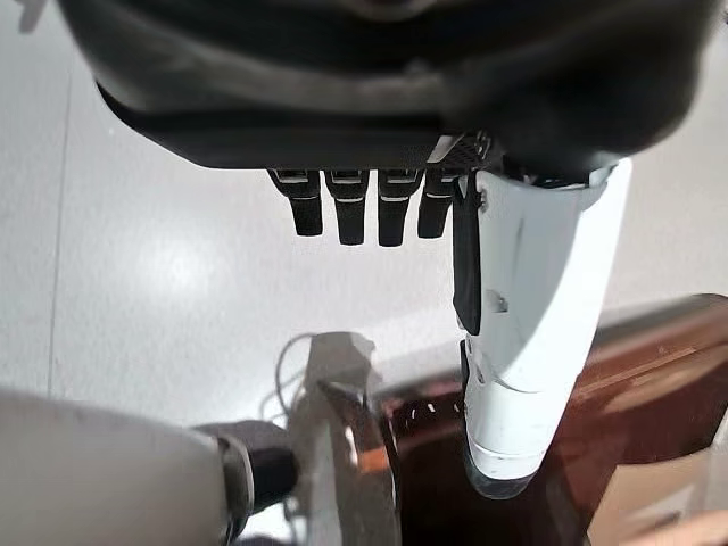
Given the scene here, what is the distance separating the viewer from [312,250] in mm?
583

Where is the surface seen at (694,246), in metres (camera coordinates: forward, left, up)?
(0.662, -0.585, 0.041)

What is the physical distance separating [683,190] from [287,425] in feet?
2.741

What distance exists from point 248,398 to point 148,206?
0.344 metres

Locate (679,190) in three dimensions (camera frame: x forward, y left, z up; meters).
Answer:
(0.712, -0.601, 0.152)

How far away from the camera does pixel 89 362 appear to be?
0.469 m

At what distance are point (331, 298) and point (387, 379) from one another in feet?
0.466

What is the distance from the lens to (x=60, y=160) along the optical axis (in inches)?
23.39

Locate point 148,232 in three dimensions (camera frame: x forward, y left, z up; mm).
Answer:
(559, 339, 55)

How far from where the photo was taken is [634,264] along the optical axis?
0.629 metres

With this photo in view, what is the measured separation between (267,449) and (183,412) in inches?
4.53

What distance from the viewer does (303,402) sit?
483mm

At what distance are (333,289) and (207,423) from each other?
23.9 cm

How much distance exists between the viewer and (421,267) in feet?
1.944

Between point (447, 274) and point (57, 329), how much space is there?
1.799 feet

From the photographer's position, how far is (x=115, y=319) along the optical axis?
0.497 m

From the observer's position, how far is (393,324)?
544mm

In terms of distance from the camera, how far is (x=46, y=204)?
0.558 m
